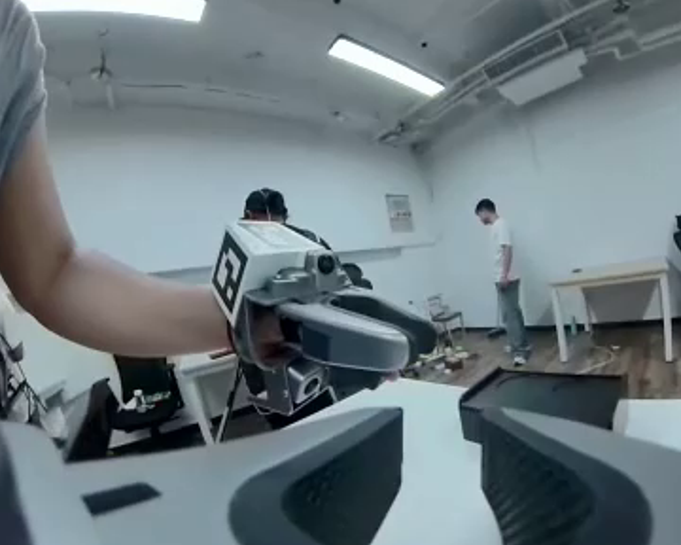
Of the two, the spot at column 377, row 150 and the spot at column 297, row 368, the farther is the spot at column 377, row 150.
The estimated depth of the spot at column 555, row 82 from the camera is 2.06 meters.
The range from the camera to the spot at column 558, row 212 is 2.54 meters.
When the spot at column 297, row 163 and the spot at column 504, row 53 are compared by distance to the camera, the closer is the spot at column 504, row 53.
